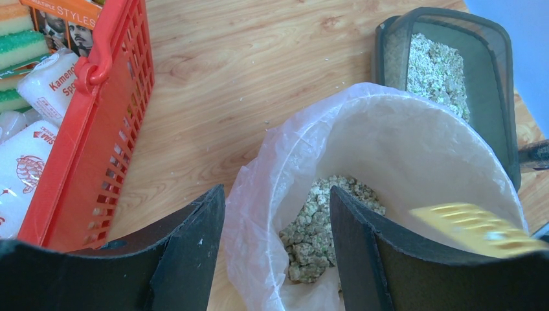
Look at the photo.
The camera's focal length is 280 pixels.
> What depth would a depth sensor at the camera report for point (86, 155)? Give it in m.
0.227 meters.
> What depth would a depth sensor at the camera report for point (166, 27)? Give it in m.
0.470 meters.
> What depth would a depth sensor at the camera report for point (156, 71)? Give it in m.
0.450 meters.
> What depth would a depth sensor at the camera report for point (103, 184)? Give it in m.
0.312 meters.
